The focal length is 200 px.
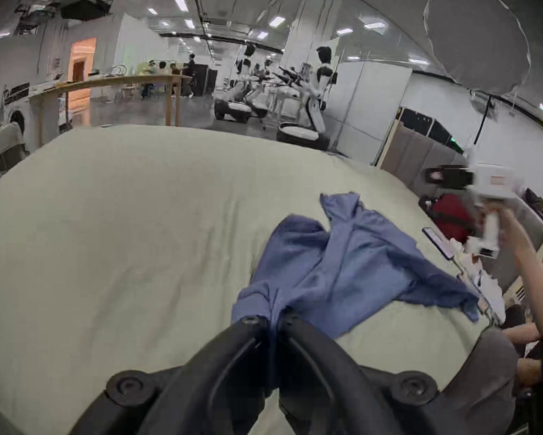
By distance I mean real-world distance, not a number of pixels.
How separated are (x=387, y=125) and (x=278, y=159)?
246.7cm

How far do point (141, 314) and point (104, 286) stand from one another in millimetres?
72

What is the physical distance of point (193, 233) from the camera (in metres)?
0.32

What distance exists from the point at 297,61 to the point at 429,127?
3.86m

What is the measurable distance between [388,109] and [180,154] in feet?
9.49

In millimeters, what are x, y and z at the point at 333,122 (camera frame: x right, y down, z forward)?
(1182, -1820, 3382)

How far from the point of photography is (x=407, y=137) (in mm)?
998

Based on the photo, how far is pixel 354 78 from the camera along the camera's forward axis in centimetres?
274.3

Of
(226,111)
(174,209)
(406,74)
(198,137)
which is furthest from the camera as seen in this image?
(226,111)

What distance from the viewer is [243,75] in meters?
2.89

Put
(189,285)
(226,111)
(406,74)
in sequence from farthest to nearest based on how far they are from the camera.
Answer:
(226,111) > (406,74) > (189,285)

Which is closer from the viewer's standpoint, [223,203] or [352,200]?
[223,203]

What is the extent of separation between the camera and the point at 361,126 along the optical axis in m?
2.75

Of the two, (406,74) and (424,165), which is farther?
(406,74)

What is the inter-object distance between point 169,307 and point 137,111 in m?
5.00

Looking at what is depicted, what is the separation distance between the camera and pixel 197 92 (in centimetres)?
617.5

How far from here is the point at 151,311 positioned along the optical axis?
0.627 ft

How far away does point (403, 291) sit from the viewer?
305mm

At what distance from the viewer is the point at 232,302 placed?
9.30 inches

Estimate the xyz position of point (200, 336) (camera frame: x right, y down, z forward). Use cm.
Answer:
(-8.0, 13.5, 18.8)

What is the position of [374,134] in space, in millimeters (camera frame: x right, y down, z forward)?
(1539, -1248, 2539)

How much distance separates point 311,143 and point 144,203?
2405mm
